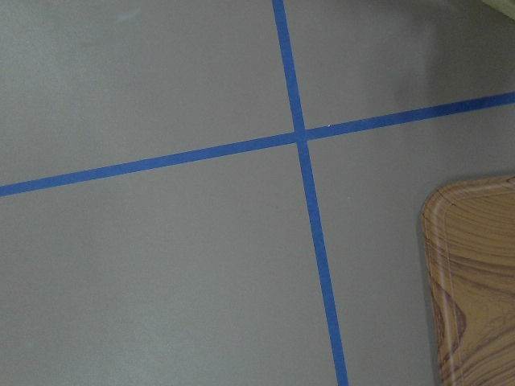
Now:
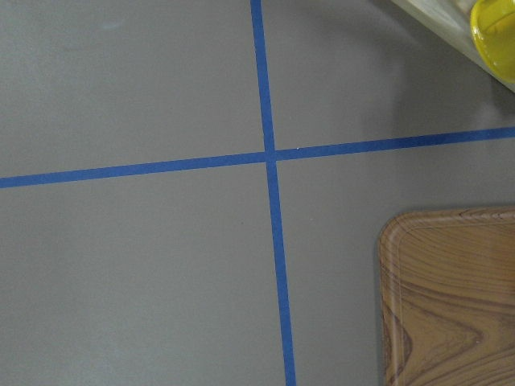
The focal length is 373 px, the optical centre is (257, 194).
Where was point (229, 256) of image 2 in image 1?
[266, 242]
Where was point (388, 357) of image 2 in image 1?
[440, 335]
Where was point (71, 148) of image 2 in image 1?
[97, 145]
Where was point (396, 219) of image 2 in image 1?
[439, 191]
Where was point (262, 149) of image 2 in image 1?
[292, 130]
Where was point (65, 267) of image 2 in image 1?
[102, 265]
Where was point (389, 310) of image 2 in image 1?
[438, 286]
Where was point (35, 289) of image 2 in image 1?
[73, 290]
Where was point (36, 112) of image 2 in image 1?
[60, 111]
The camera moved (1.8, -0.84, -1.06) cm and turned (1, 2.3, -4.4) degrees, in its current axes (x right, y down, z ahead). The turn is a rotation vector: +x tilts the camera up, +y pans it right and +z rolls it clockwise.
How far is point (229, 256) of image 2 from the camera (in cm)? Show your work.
Same point in image 1: (266, 242)
Lens distortion: small
With the camera's turn undone = (266, 242) rotated by (-1, -2.3, 4.4) degrees = (247, 249)
Parallax in x = 247 − 229 = 18 px
Pixels from centre = 247 − 257 = -10 px
Depth = (focal length × move right − pixels from centre × move ahead) ÷ parallax = (373 × 1.8 − (-10) × (-1.06)) ÷ 18 = (671.4 − 10.6) ÷ 18 = 660.8 ÷ 18 = 36.7 cm
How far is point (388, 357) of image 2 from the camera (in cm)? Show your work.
Same point in image 1: (440, 335)
Lens distortion: small
With the camera's turn undone = (440, 335) rotated by (-1, -2.3, 4.4) degrees = (412, 353)
Parallax in x = 412 − 388 = 24 px
Pixels from centre = 412 − 257 = 155 px
Depth = (focal length × move right − pixels from centre × move ahead) ÷ parallax = (373 × 1.8 − 155 × (-1.06)) ÷ 24 = (671.4 − (-164.3)) ÷ 24 = 835.7 ÷ 24 = 34.8 cm
